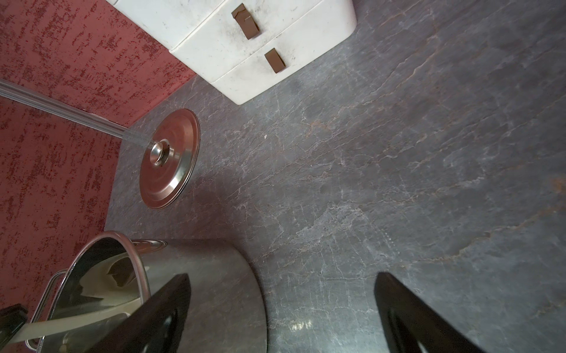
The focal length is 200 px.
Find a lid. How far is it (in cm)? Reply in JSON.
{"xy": [169, 157], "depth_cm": 50.8}
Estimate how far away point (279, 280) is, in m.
0.289
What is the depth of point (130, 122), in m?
0.787
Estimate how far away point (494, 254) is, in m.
0.184
